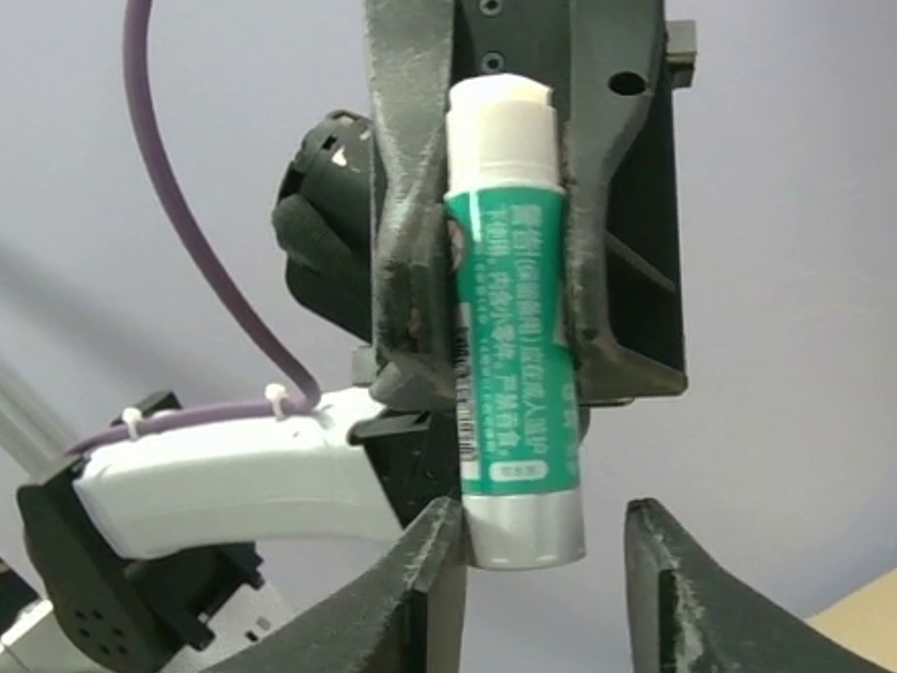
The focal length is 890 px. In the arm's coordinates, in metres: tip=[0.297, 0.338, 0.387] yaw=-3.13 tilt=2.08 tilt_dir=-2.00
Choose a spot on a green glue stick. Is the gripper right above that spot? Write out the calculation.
Green glue stick: at (517, 419)
Going straight down, the gripper lands at: (544, 578)
Gap right in the picture ≈ 0.014 m, ignoring height (the point only appears left of the landing spot because of the viewpoint)
Gap up in the picture ≈ -0.007 m, ignoring height (the point only appears above the landing spot because of the viewpoint)
Picture right, in the arm's axes = (cos(yaw), sin(yaw)) = (cos(-3.13), sin(-3.13)) = (-1.000, -0.012)
Picture up, in the arm's axes = (-sin(yaw), cos(yaw)) = (0.012, -1.000)
Move = gap right * picture right + gap up * picture up = 0.014 * (-1.000, -0.012) + (-0.007) * (0.012, -1.000) = (-0.014, 0.007) m
Target = tip + move = (0.297, 0.338) + (-0.014, 0.007) = (0.283, 0.345) m
Length of the move = sqrt((-0.014)^2 + 0.007^2) = 0.016 m
Lined up (within 0.02 m)? 0.016 < 0.02, so yes
